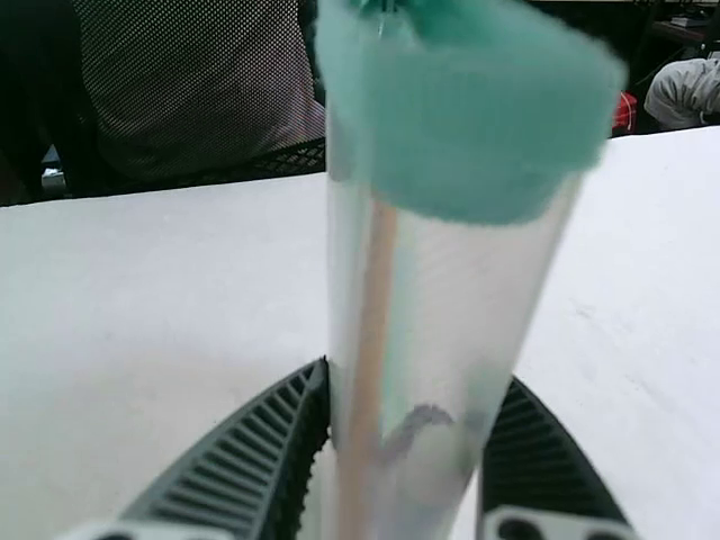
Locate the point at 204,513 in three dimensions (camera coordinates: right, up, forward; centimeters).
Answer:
(-2.5, -3.8, 8.2)

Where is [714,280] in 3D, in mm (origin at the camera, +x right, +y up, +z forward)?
(242, -2, 348)

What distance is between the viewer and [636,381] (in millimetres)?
282

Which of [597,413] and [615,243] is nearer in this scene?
[597,413]

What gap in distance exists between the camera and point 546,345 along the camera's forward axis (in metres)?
0.301

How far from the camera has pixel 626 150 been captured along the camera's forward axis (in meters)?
0.500

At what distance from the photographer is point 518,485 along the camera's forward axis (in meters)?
0.087

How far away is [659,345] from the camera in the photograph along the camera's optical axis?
0.992 feet

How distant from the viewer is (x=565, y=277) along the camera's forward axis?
1.153 ft

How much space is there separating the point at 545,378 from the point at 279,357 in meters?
0.150

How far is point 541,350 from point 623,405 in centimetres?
5.0

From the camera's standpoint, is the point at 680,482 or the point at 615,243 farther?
the point at 615,243

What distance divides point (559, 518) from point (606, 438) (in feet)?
0.661

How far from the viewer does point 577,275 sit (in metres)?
0.353

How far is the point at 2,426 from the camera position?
0.868 feet

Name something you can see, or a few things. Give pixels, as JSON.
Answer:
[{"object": "teal zip band", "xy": [473, 101]}, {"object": "pale wooden pencil", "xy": [371, 316]}, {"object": "clear pouch", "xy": [450, 293]}]

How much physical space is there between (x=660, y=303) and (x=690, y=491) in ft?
0.442
